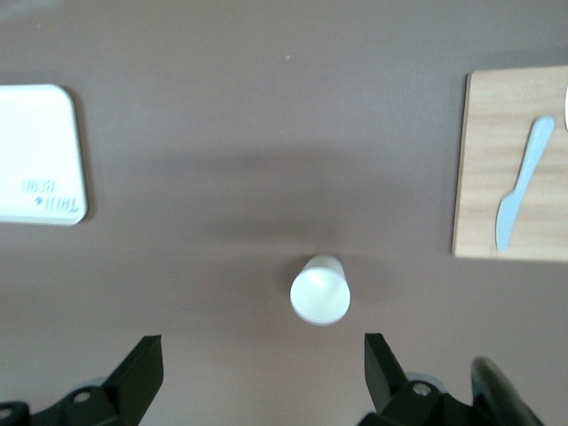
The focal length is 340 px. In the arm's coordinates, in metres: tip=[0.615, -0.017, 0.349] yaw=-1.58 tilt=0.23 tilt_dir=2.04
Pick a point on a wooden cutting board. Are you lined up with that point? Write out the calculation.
Wooden cutting board: pixel (506, 99)
Going straight down, the gripper lands at: (324, 203)
Gap right in the picture ≈ 0.220 m
Gap up in the picture ≈ 0.136 m
Picture right, in the arm's axes = (cos(yaw), sin(yaw)) = (cos(-1.58), sin(-1.58)) = (-0.009, -1.000)
Picture up, in the arm's axes = (-sin(yaw), cos(yaw)) = (1.000, -0.009)
Move = gap right * picture right + gap up * picture up = 0.220 * (-0.009, -1.000) + 0.136 * (1.000, -0.009) = (0.134, -0.221) m
New position = tip + move = (0.615, -0.017) + (0.134, -0.221) = (0.749, -0.238) m
Length of the move = sqrt(0.134^2 + (-0.221)^2) = 0.258 m
Lined up (within 0.02 m)? 0.258 >= 0.02, so no
